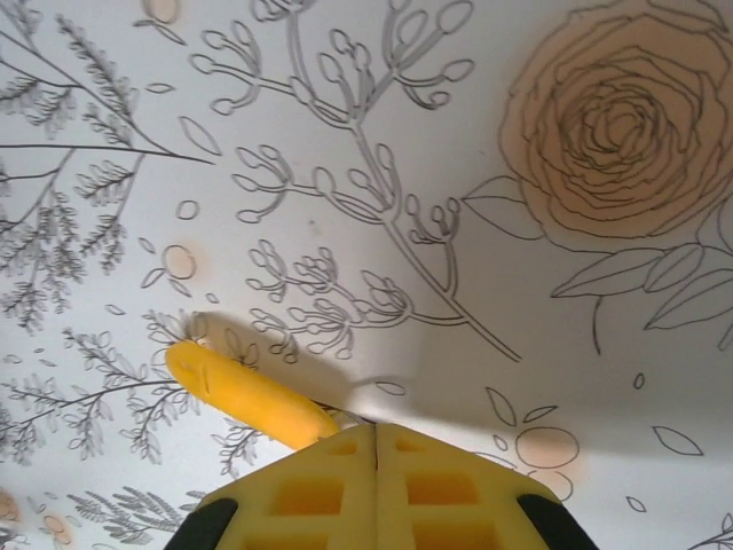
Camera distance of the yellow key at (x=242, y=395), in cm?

10.7 centimeters

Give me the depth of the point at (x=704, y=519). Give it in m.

0.090 meters

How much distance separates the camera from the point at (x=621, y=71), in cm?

7.0 centimeters

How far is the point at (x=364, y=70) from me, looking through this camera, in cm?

8.2 centimeters

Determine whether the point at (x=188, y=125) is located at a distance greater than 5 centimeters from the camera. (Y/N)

Y

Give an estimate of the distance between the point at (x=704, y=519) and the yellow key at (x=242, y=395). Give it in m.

0.102 meters

